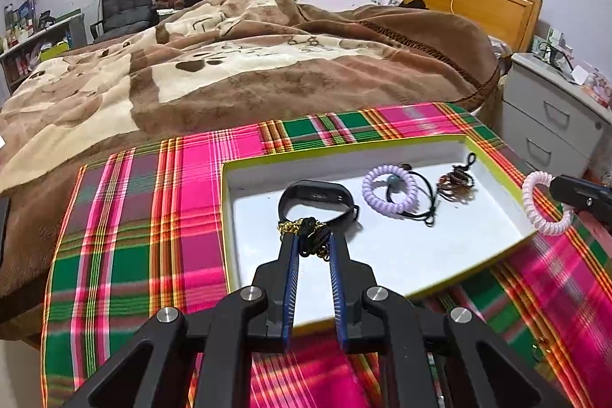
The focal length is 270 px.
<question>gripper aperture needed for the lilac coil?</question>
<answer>0.052 m.</answer>
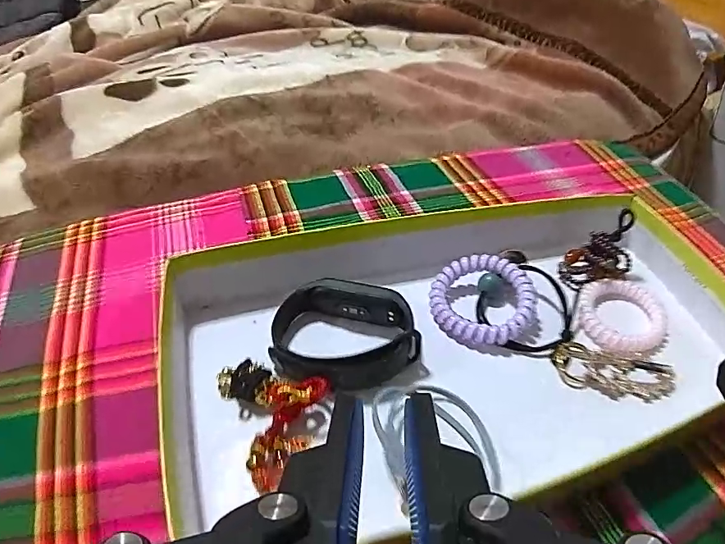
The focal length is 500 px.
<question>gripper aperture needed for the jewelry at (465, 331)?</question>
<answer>0.052 m.</answer>
